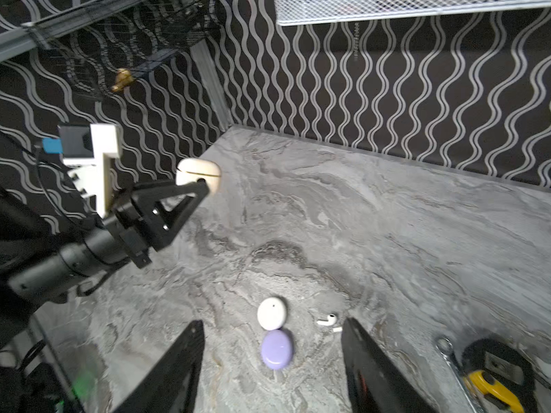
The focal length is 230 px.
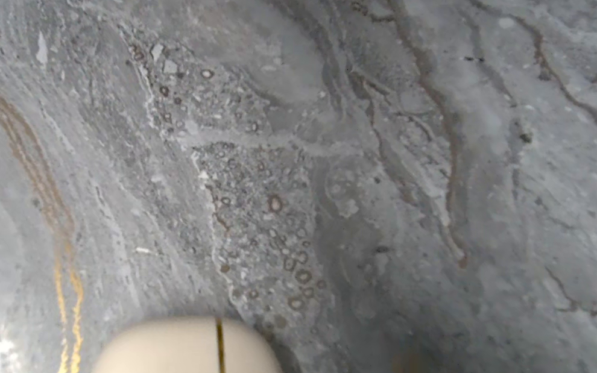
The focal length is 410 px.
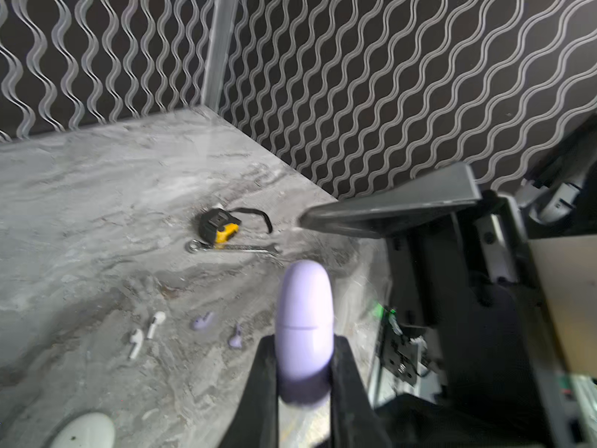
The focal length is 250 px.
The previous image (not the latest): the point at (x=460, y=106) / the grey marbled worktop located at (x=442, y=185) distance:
2.7 cm
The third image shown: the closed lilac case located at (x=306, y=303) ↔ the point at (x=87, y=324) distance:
36.8 cm
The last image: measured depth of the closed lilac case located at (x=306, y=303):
8.3 cm
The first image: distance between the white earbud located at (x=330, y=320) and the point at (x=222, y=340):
18.3 cm
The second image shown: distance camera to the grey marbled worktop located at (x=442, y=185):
13.6 cm
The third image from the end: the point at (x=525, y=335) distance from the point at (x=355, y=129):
48.4 cm
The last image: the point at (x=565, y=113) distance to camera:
45.9 cm
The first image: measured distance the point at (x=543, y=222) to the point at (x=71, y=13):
95.7 cm
